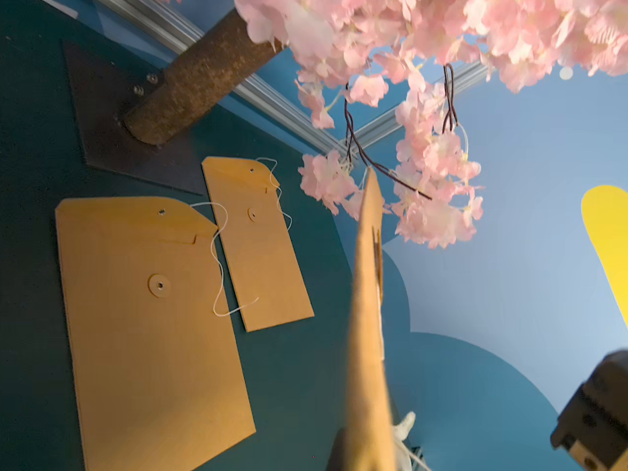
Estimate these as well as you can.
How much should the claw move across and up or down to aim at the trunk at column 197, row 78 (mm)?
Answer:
left 158 mm; up 79 mm
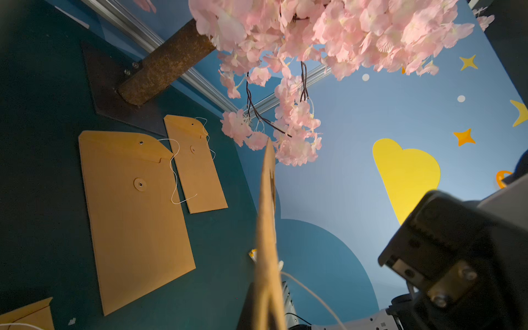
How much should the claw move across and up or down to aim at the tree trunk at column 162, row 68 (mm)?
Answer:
left 172 mm; up 104 mm
